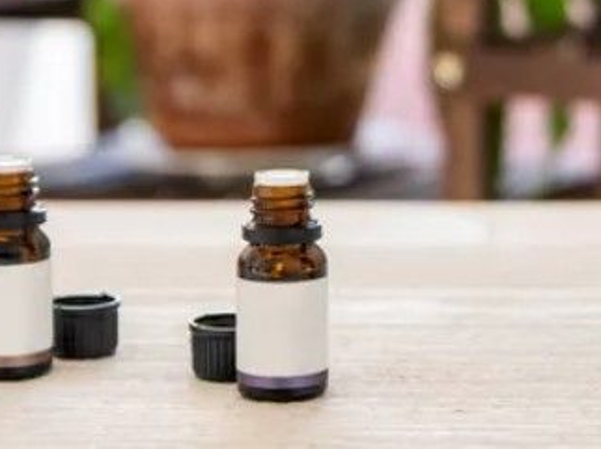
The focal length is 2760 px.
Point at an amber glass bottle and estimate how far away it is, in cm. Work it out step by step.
Location: (282, 293)
Endpoints: (280, 401), (282, 170)
Size in the image = √((282 - 280)² + (401 - 170)²) = 231 px
True size ≈ 6.7 cm
Distance from the camera = focal length × true size / size in the image = 2760 × 6.7 / 231 = 80.1 cm
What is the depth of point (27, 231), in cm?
81.9
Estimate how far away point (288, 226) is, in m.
0.799
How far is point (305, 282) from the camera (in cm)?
80.0
